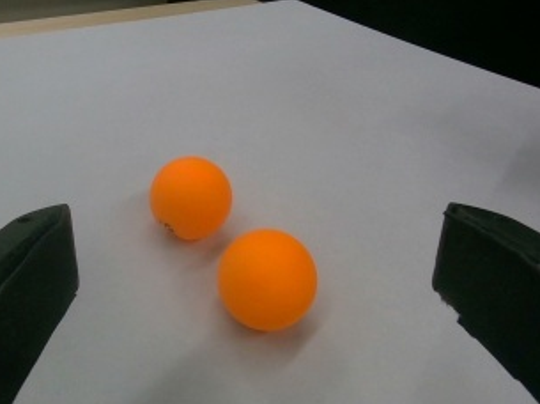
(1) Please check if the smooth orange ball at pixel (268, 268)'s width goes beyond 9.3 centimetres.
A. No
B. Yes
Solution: A
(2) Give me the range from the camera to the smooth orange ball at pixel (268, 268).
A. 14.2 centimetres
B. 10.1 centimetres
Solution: A
